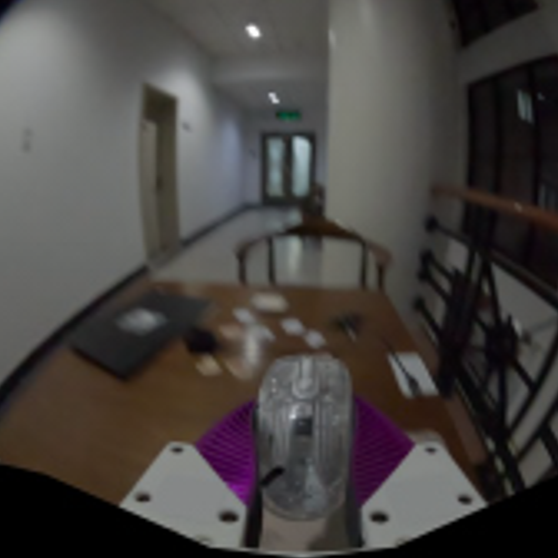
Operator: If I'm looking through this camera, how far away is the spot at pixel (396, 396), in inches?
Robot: Depth: 15 in.
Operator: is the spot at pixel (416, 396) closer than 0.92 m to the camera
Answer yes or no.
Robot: yes
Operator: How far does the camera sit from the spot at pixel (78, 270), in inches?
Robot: Approximately 79 in.
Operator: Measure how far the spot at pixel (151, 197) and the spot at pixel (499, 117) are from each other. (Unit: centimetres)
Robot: Looks like 601 cm.
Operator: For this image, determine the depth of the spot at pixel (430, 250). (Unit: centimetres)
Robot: That's 150 cm.
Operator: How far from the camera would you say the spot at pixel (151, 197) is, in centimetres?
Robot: The camera is 345 cm from the spot at pixel (151, 197).
